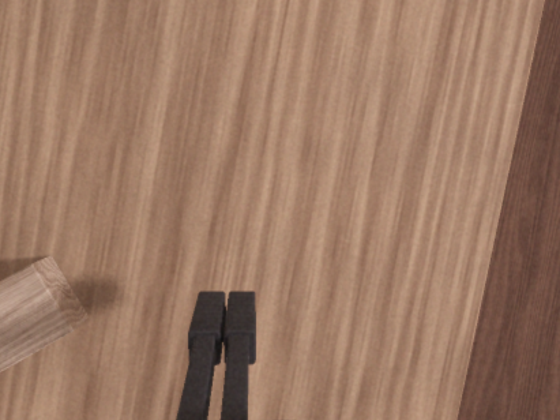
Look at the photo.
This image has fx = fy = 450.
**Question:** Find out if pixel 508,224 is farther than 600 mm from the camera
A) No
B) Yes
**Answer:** B)

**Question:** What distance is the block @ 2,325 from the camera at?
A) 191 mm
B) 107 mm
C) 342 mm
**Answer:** A)

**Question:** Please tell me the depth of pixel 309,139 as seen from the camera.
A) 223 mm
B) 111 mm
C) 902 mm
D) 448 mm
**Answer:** A)

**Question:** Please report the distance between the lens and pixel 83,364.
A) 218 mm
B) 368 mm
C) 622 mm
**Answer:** A)

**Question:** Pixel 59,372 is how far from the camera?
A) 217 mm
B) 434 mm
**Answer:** A)

